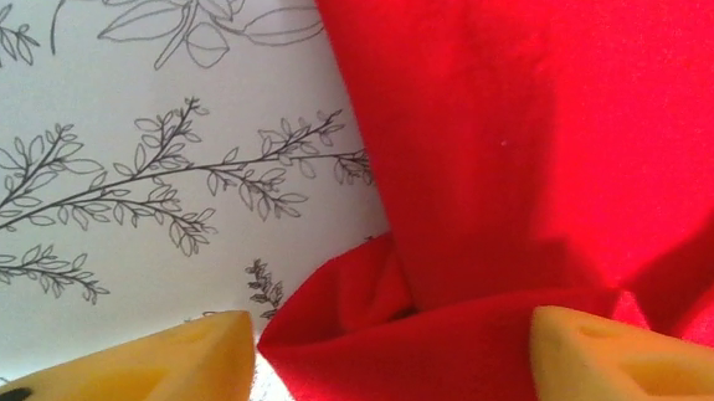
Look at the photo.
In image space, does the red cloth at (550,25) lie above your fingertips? Yes.
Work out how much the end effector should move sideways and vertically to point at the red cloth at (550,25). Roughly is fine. That's 4 cm to the right and 5 cm up.
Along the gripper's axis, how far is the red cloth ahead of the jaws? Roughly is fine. Close to 6 cm.
